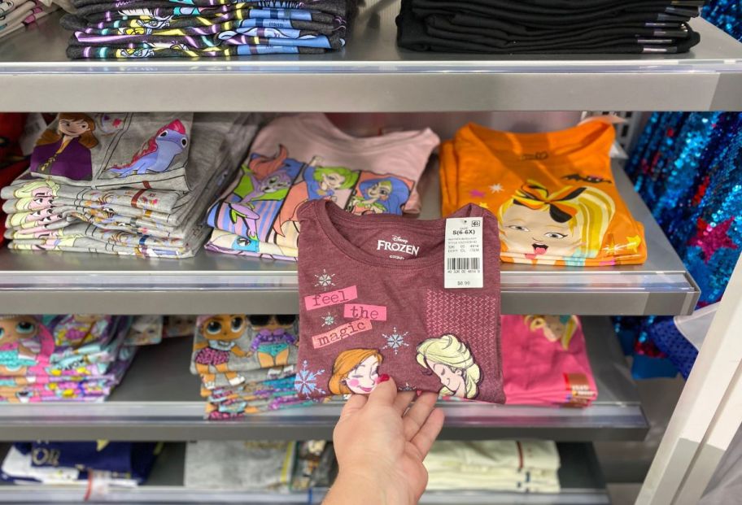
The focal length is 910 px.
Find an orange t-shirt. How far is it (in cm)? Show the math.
Position in the image: (544, 194)
Opposite edges: (442, 145), (643, 240)
Size in the image = sqrt((643 - 442)**2 + (240 - 145)**2) = 222 px
Actual size ~ 26.0 cm
Depth = focal length * actual size / size in the image = 910 * 26.0 / 222 = 106.6 cm
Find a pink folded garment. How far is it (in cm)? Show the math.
Position in the image: (546, 361)
Opposite edges: (506, 315), (584, 406)
Size in the image = sqrt((584 - 506)**2 + (406 - 315)**2) = 120 px
Actual size ~ 15.3 cm
Depth = focal length * actual size / size in the image = 910 * 15.3 / 120 = 116.0 cm
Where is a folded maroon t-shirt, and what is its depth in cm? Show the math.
Position in the image: (393, 307)
Opposite edges: (298, 260), (500, 363)
Size in the image = sqrt((500 - 298)**2 + (363 - 260)**2) = 227 px
Actual size ~ 23.9 cm
Depth = focal length * actual size / size in the image = 910 * 23.9 / 227 = 95.8 cm
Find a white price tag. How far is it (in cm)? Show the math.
Position in the image: (464, 253)
Opposite edges: (462, 287), (464, 217)
Size in the image = sqrt((464 - 462)**2 + (287 - 217)**2) = 70 px
Actual size ~ 7.3 cm
Depth = focal length * actual size / size in the image = 910 * 7.3 / 70 = 94.9 cm
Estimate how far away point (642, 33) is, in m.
0.860
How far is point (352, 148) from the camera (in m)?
1.148
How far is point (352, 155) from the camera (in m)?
1.136
